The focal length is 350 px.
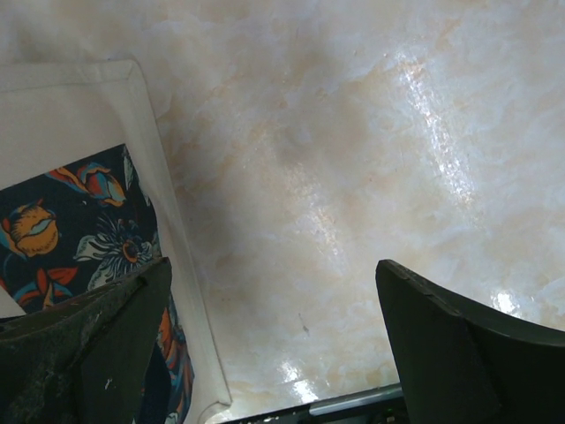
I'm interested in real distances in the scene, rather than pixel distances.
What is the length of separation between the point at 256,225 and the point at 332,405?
205 millimetres

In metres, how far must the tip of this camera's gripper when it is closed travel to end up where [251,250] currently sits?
0.147

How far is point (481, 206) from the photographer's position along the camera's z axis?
0.811ft

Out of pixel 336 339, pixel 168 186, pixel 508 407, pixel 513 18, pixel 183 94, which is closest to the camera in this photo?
pixel 508 407

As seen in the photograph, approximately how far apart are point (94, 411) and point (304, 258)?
21.2cm

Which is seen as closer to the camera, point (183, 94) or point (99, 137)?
point (99, 137)

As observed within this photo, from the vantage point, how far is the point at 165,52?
246 mm

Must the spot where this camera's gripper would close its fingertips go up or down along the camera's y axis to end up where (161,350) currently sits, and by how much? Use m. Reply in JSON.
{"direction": "down", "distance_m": 0.076}

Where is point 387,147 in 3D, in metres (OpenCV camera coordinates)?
(0.074, -0.047, 0.244)

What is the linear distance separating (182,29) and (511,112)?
0.227 meters

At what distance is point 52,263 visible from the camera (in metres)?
0.167

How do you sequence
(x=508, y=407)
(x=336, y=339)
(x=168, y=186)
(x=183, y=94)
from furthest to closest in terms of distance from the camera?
(x=336, y=339)
(x=168, y=186)
(x=183, y=94)
(x=508, y=407)

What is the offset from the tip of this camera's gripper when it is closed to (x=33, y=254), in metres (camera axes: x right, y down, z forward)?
(-0.112, -0.001, 0.010)

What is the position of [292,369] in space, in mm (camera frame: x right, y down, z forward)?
(10, 151, 337)

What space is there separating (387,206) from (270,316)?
145 mm

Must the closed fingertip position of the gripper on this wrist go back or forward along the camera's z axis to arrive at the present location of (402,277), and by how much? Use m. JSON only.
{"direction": "back", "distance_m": 0.028}

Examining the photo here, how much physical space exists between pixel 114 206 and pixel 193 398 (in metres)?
0.204

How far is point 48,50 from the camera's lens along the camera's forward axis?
0.259 metres

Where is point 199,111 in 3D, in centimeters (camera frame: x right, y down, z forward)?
(-6.2, -7.7, 25.8)

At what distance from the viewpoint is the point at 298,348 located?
326mm

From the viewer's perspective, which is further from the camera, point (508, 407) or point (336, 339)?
point (336, 339)

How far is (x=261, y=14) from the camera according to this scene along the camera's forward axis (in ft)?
0.741

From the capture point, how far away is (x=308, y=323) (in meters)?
0.313

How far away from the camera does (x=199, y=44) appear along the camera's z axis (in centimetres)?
24.0

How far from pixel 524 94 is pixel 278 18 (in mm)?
165

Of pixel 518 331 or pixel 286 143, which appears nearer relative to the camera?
pixel 518 331

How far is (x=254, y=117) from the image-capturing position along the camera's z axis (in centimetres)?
25.2
